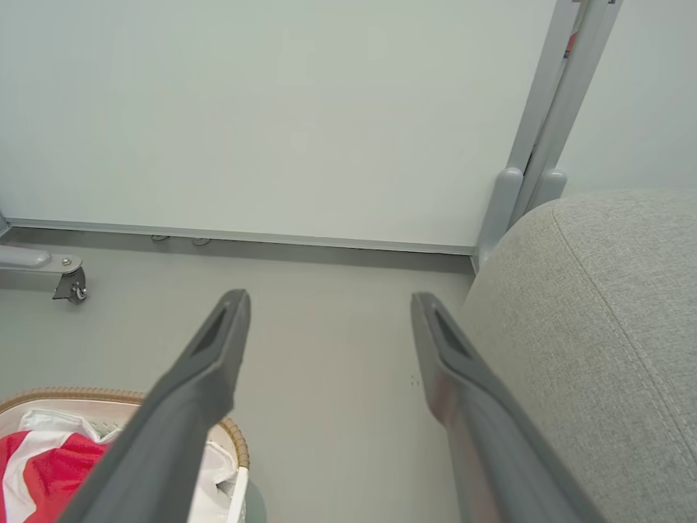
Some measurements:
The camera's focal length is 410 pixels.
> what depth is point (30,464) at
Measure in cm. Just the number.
35.6
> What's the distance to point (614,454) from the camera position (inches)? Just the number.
9.4
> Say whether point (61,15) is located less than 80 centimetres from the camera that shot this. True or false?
true
